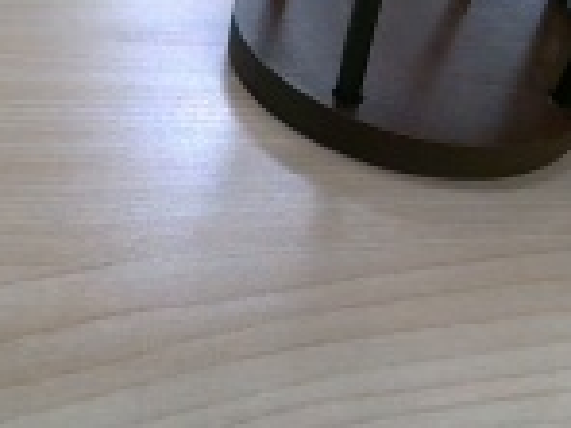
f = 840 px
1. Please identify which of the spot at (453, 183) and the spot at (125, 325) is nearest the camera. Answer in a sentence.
The spot at (125, 325) is nearer the lens.
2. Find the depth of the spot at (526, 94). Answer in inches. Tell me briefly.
9.4 inches.
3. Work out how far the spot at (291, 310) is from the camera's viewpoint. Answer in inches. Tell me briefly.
Approximately 6.8 inches.
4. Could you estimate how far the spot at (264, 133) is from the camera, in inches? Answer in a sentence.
I'd estimate 8.7 inches.
